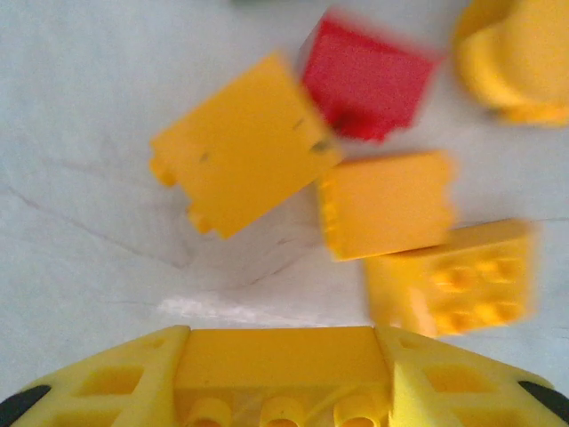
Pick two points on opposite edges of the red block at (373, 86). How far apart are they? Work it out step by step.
Real span ≈ 3.1 cm
Opposite edges: (307, 58), (418, 106)
Span in pixels = sqrt((418 - 307)^2 + (106 - 58)^2) = 121 px
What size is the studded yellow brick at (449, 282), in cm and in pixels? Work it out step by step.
Real span ≈ 5.6 cm
Opposite edges: (370, 298), (533, 267)
Span in pixels = sqrt((533 - 370)^2 + (298 - 267)^2) = 166 px
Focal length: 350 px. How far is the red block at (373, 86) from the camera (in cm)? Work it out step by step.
Distance = focal length * real span / span in pixels = 350 * 3.1 / 121 = 9.0 cm
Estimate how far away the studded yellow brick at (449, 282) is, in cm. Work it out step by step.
Distance = focal length * real span / span in pixels = 350 * 5.6 / 166 = 11.8 cm
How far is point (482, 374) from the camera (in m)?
0.067
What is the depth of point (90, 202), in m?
0.117
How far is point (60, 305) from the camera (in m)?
0.125
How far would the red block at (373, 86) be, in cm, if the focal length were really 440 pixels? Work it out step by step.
Distance = focal length * real span / span in pixels = 440 * 3.1 / 121 = 11.3 cm
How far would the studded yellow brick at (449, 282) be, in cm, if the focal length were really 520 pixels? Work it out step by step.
Distance = focal length * real span / span in pixels = 520 * 5.6 / 166 = 17.5 cm
